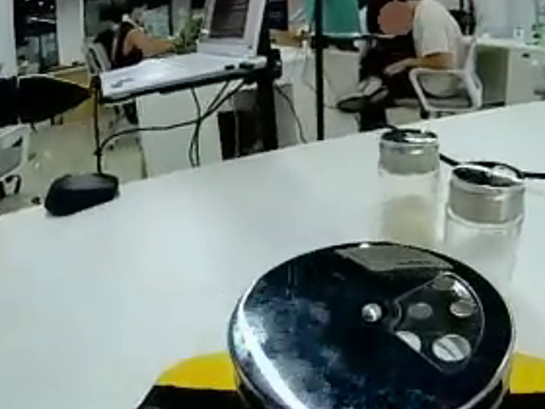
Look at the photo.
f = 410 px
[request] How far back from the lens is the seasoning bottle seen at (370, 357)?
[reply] 66 millimeters.
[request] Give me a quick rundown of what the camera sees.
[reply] A shiny metal lid with holes fills the near foreground, with yellow and black parts at the bottom edge. Beyond it, clear shakers with metal tops and a black mouse sit on a white tabletop. The background looks like an office with a laptop, cables and people seated on chairs.
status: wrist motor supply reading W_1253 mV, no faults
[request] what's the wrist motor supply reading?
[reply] The wrist motor supply is reading W_1253 mV.
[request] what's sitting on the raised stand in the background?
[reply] an open laptop
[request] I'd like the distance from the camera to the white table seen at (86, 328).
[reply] 256 millimeters.
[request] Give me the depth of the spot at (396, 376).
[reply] 62 millimeters.
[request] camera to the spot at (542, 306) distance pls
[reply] 214 millimeters.
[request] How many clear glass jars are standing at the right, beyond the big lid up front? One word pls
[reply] Two
